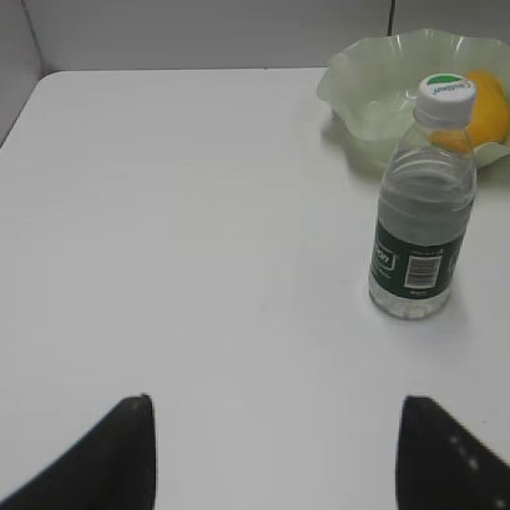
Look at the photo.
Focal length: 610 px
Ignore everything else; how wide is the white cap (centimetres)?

3.0

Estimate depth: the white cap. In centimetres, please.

33.6

